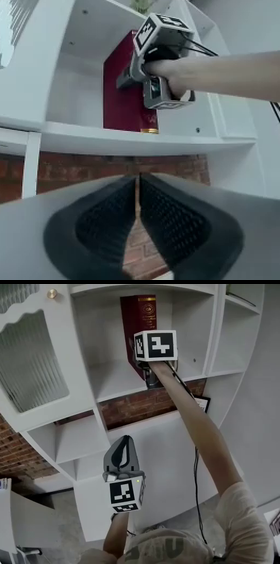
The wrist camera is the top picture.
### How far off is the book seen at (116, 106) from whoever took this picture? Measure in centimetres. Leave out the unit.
40.2

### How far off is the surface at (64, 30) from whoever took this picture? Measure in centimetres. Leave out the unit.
19.1

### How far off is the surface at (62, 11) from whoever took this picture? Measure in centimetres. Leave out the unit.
19.0

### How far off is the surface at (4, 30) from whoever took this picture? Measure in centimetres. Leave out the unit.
14.5

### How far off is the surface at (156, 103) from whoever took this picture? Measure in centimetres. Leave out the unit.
26.4

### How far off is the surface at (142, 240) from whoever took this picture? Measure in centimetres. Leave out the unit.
56.9

